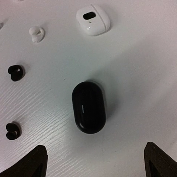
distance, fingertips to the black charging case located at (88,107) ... 6.4 cm.
